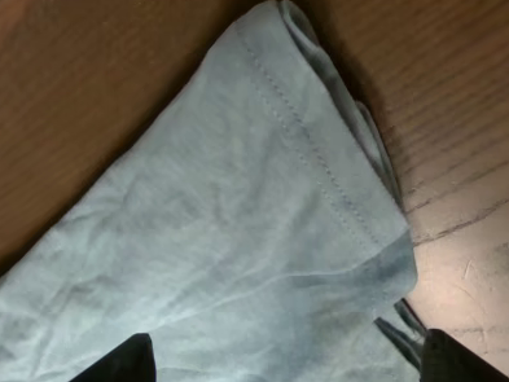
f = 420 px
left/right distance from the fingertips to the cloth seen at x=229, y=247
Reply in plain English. Seen from the wrist camera, the cloth seen at x=229, y=247 is offset from the fingertips by 0.027 metres to the left.
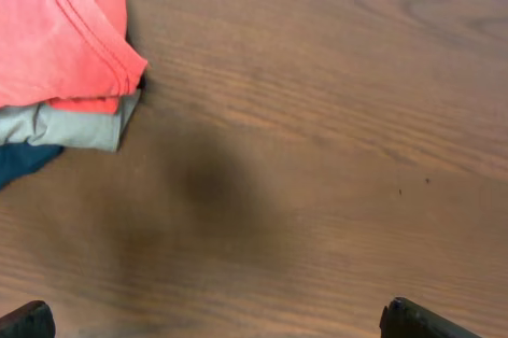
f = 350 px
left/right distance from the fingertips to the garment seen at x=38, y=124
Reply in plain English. Seen from the wrist camera, the garment seen at x=38, y=124 is offset from the fingertips by 0.137 metres to the left.
